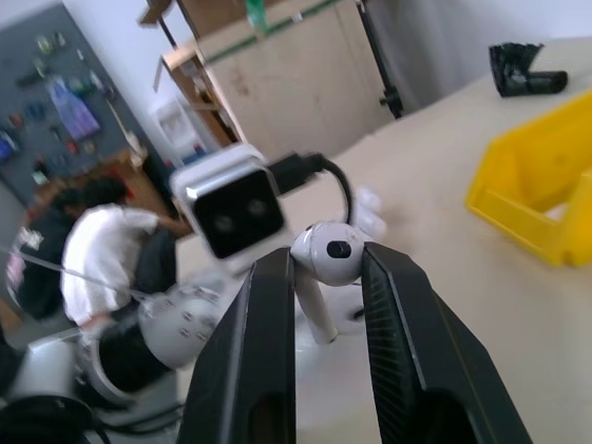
Report the depth value at pixel 286,344. (Unit: mm) No need to be exact. 64 millimetres
Estimate the distance from the camera to pixel 320,90. (Unit: mm) No need to be exact. 1055 millimetres
Which one's nearer, pixel 531,212 or pixel 185,251? pixel 531,212
How far away does pixel 271,111 sit from the point where this was shot? (Unit: mm) No need to be exact. 1048 millimetres
i need the depth for pixel 417,322
(Unit: mm) No need to be exact. 67 millimetres
Is pixel 48,369 less than 630 millimetres away from where the picture was taken? Answer yes or no. yes
Now find how far pixel 271,111 is from pixel 320,90. (Unit: mm) No need to be exact. 135 millimetres
